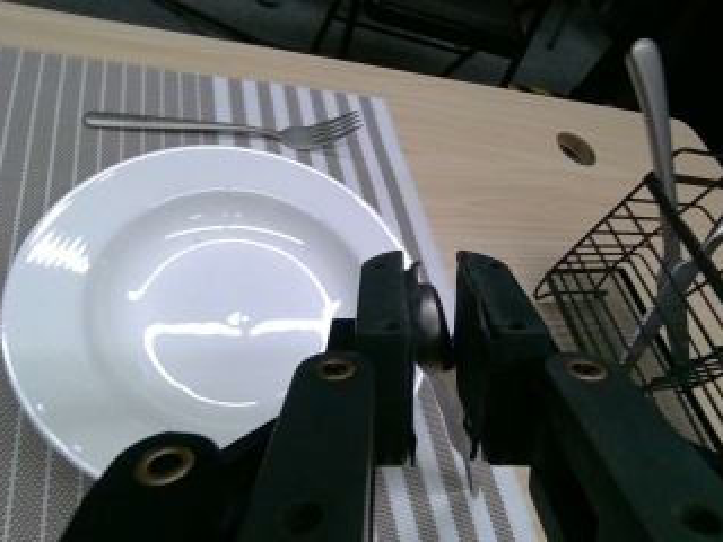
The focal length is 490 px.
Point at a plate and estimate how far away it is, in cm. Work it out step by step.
Pixel: (186, 269)
Endpoints: (57, 447), (281, 158)
Apparent size = sqrt((281 - 57)^2 + (447 - 158)^2) = 366 px
True size ≈ 19.9 cm
Depth = focal length * true size / apparent size = 490 * 19.9 / 366 = 26.6 cm
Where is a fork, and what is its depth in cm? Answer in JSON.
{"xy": [312, 136], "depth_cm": 38.8}
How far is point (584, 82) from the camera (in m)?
1.666
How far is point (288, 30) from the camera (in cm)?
155.7
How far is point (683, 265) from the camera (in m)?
0.299
